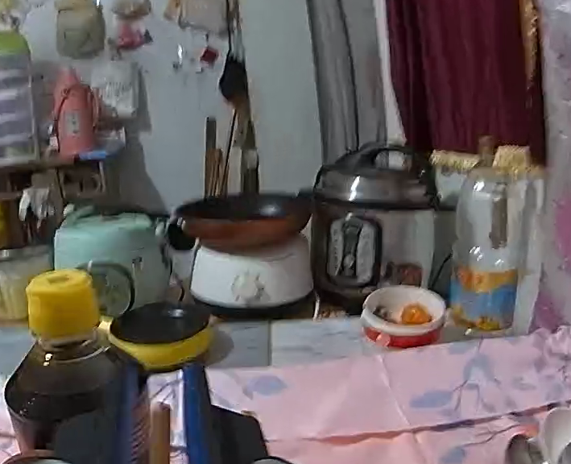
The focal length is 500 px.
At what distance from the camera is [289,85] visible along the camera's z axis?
220.3cm

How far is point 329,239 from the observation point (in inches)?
35.04

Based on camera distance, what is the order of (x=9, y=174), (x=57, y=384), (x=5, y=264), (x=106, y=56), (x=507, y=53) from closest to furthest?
(x=57, y=384) < (x=507, y=53) < (x=5, y=264) < (x=9, y=174) < (x=106, y=56)

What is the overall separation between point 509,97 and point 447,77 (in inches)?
13.11

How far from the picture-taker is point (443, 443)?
0.47m

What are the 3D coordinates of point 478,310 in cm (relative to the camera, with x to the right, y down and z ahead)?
(28.7, 10.8, 67.9)

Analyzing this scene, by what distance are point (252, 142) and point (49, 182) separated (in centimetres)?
95.1

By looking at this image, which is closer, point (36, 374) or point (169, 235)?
point (36, 374)

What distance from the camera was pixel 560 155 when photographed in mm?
570

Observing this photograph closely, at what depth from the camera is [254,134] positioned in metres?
2.31

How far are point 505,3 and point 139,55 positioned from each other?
2032mm

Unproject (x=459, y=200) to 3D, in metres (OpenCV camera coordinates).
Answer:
(0.276, -0.050, 0.744)

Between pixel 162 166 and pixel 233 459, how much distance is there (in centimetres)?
240.8

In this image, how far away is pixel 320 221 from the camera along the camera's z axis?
0.92 m

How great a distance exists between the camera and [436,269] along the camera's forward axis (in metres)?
0.92

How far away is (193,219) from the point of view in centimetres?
84.3

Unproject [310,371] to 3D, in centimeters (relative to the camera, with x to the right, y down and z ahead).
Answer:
(3.6, 17.3, 60.7)

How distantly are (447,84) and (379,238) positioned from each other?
34.0 centimetres

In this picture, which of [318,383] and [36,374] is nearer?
[36,374]

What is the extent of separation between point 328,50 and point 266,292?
164.9cm

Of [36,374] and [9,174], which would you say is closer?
[36,374]

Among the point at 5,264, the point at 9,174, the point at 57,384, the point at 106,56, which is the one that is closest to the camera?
the point at 57,384

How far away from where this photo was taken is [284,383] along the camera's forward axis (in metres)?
0.58
